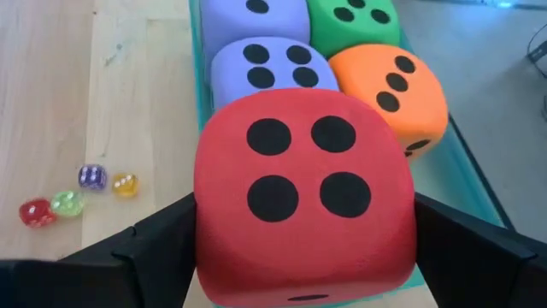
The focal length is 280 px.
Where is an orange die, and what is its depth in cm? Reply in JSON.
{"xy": [393, 81], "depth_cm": 18.8}
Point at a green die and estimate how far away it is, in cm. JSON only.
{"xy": [350, 20], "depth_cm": 20.5}
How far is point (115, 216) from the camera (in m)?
0.191
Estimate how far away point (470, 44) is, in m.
1.824
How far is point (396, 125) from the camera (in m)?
0.174
